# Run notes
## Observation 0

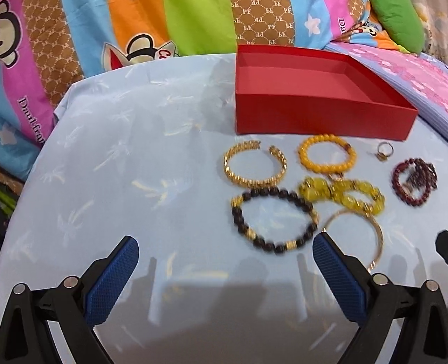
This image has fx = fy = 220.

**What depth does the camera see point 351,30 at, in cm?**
44.3 cm

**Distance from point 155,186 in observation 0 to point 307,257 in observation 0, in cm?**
14.3 cm

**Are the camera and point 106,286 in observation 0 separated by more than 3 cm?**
yes

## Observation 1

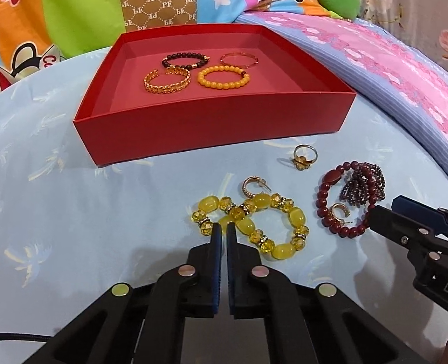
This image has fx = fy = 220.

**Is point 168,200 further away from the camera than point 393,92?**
no

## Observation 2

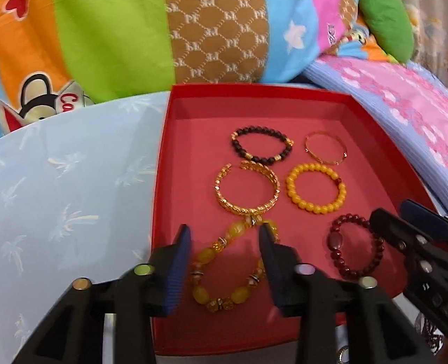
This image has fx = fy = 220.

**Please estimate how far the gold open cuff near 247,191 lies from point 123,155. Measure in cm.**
13.7 cm

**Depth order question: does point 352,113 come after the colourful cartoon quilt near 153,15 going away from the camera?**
yes

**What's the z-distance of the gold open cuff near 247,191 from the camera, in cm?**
19.3 cm

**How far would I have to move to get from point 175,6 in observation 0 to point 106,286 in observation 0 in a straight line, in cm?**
46.9 cm

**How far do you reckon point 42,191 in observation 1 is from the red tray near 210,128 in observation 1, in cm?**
16.1 cm

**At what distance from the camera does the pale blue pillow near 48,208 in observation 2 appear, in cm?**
16.7 cm

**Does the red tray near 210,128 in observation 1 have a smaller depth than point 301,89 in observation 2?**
yes

